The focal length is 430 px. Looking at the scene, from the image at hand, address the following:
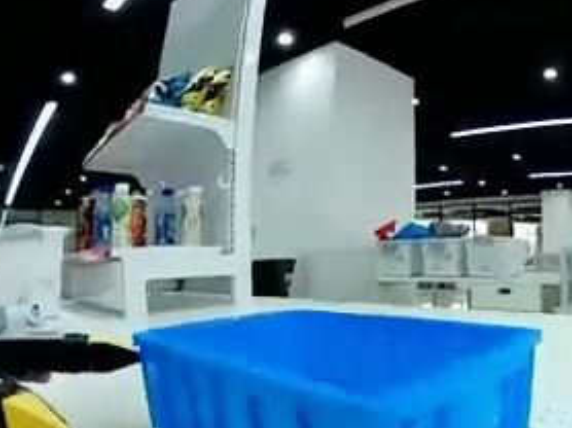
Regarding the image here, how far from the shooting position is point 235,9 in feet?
4.583

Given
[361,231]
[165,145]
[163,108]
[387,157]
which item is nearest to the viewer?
[163,108]

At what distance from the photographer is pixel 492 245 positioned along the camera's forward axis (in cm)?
228.5

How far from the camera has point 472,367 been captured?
16.0 centimetres

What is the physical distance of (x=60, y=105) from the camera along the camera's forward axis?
453.0 centimetres

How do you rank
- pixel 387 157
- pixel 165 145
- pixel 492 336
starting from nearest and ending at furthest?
pixel 492 336
pixel 165 145
pixel 387 157

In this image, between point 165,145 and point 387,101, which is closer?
point 165,145

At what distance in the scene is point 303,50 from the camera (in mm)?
3538

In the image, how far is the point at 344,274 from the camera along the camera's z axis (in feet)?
9.390

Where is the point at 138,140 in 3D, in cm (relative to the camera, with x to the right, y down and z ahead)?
(-47.1, -24.1, 130.9)

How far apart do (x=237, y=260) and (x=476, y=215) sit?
17.134ft

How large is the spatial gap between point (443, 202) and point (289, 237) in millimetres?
3446

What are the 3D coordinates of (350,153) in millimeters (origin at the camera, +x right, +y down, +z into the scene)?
(466, -454, 3185)

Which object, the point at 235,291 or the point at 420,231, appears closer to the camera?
the point at 235,291

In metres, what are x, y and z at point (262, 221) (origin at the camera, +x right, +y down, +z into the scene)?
(-0.185, 0.053, 3.401)

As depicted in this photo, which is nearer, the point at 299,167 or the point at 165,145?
the point at 165,145

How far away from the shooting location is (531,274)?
2177 mm

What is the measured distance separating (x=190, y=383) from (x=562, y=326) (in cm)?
64.5

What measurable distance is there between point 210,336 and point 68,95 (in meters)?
4.957

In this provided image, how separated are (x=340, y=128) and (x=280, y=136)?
1.629ft

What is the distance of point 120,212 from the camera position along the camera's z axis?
3.742 ft

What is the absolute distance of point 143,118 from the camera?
1130 mm

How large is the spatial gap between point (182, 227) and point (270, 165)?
2.077 m
